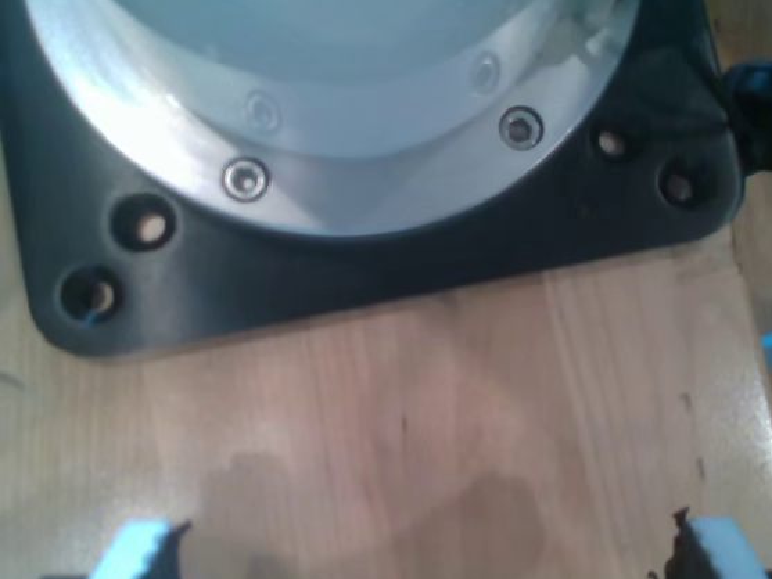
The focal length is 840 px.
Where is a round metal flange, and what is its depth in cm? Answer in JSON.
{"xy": [374, 151], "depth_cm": 12.7}
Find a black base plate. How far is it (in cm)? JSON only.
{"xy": [226, 276], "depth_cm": 16.9}
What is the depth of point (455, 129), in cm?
12.5
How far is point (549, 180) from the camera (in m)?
0.163
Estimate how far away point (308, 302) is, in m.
0.170
